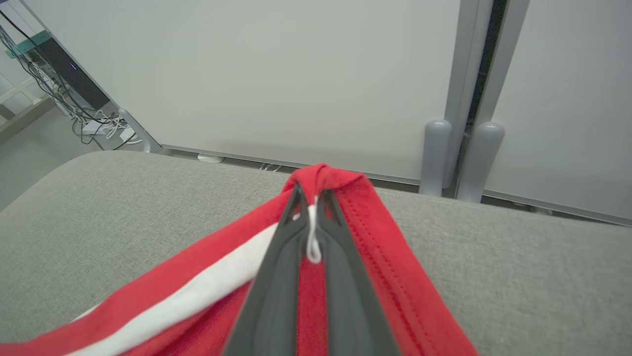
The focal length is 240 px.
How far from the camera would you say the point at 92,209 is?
27.1 centimetres

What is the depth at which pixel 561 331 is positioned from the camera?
0.387 feet

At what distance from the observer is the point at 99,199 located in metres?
0.282

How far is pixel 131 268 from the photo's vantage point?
0.654 feet

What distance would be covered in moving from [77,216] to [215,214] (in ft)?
0.622

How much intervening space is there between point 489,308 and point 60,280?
1.101ft

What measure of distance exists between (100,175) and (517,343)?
1.485 ft

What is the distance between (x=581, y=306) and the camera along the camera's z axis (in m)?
0.121

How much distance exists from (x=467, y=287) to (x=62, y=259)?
34.5cm

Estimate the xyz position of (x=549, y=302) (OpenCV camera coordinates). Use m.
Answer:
(0.128, 0.069, 0.125)

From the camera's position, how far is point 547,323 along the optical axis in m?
0.121

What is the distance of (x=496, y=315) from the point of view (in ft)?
0.422

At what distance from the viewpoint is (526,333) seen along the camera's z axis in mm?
121

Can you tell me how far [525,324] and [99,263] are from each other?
318 mm

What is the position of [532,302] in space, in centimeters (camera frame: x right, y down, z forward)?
(11.9, 7.0, 12.6)

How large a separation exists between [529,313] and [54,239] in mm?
415

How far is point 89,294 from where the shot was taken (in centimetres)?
18.8

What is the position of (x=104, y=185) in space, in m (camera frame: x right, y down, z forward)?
(-0.268, 0.013, 0.300)
